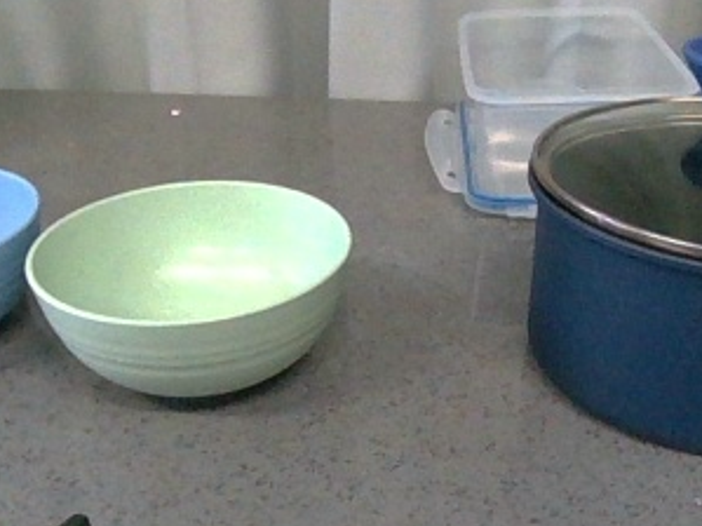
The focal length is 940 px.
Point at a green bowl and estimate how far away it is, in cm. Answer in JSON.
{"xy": [193, 287], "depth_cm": 43.9}
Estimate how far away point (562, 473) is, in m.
0.346
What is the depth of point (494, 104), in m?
0.510
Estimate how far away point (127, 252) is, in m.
0.427
